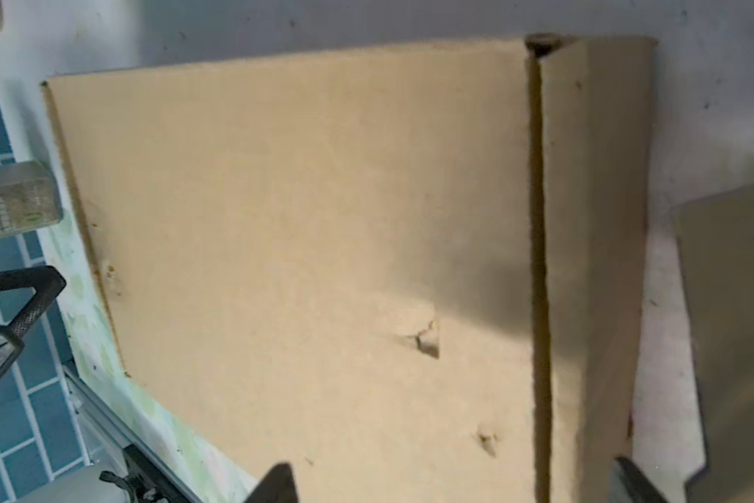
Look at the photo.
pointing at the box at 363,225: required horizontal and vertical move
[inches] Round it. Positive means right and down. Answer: [-1, -1]
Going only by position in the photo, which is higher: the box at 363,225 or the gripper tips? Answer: the box at 363,225
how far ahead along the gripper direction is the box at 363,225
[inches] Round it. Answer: 2
